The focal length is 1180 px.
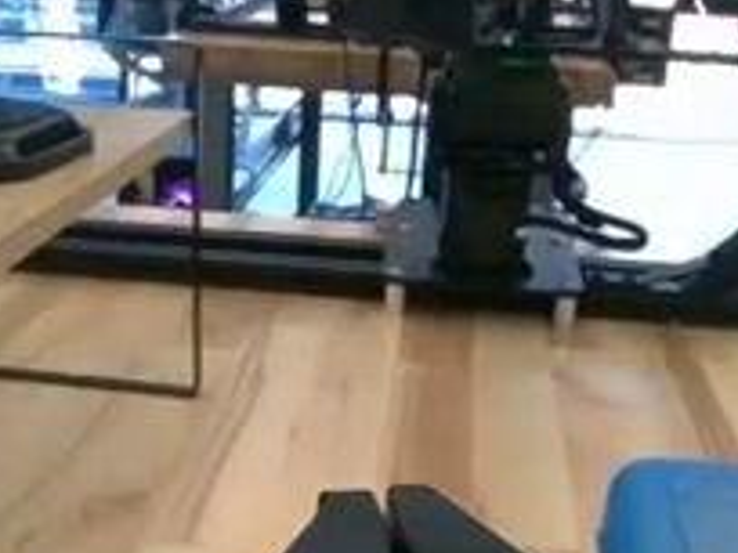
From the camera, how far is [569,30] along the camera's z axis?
0.590 meters

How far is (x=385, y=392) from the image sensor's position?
62.4cm

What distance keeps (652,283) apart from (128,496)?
0.407 metres

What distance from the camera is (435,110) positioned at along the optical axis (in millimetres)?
735

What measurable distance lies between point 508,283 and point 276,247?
0.163 m

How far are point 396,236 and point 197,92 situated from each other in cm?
139.9

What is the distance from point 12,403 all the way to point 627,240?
425mm

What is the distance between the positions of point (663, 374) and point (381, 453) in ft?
0.675

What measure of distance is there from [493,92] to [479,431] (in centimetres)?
22.8

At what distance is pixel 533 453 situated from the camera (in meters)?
0.569

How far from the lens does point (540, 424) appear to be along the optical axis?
0.602m

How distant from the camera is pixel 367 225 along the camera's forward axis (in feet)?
2.883

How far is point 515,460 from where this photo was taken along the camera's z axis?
55.8cm

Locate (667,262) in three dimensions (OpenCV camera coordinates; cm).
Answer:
(19.6, -0.9, 79.7)

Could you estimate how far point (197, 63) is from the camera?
2033mm

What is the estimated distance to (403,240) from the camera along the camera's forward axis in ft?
2.627

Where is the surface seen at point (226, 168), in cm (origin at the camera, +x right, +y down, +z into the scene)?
(-27.0, -20.0, 218.6)

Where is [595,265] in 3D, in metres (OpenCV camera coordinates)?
(0.146, -0.006, 0.784)
